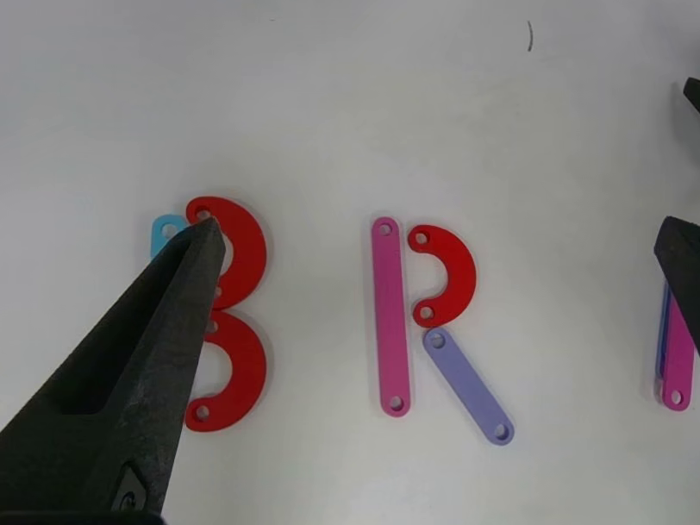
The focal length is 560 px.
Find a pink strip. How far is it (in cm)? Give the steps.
Location: (393, 359)
Endpoints: (386, 217), (396, 417)
Span in pixels = sqrt((396 - 386)^2 + (417 - 217)^2) = 200 px
Physical span: about 13.0 cm
Distance = focal length * physical span / span in pixels = 560 * 13.0 / 200 = 36.4 cm
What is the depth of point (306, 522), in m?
0.33
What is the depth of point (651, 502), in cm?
36.9
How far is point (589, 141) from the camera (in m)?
0.42
